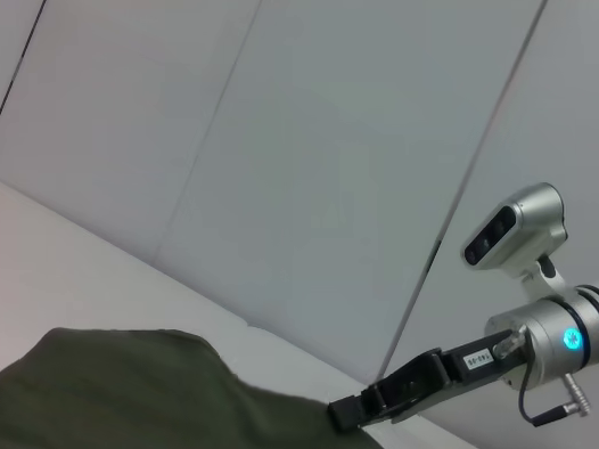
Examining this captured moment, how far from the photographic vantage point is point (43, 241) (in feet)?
2.995

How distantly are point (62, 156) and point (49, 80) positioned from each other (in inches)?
5.22

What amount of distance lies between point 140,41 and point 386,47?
1.331 ft

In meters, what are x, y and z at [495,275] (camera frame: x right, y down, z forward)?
(0.236, 0.061, 0.836)

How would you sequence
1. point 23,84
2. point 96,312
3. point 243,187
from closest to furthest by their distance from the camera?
point 96,312, point 243,187, point 23,84

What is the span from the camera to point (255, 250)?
98.1cm

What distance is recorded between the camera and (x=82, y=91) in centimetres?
113.1

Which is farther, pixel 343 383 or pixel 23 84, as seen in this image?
pixel 23 84

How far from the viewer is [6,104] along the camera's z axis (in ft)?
3.880

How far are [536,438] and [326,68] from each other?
541 mm

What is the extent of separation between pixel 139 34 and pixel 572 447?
2.758 ft

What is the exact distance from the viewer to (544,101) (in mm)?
835

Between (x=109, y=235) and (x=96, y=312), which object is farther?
(x=109, y=235)

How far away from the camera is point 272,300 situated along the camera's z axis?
37.88 inches

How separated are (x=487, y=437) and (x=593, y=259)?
24.0 cm

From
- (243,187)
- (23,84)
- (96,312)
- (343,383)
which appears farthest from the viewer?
(23,84)

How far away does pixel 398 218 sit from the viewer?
2.943 ft

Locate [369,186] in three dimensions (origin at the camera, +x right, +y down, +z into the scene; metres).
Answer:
(0.093, -0.051, 0.918)

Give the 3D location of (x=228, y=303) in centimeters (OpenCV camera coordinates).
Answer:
(-10.1, 11.3, 98.9)

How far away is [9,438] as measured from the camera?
389mm

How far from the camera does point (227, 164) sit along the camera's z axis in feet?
3.329

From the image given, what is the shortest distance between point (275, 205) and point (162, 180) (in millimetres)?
198

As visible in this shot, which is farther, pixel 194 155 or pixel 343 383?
pixel 194 155
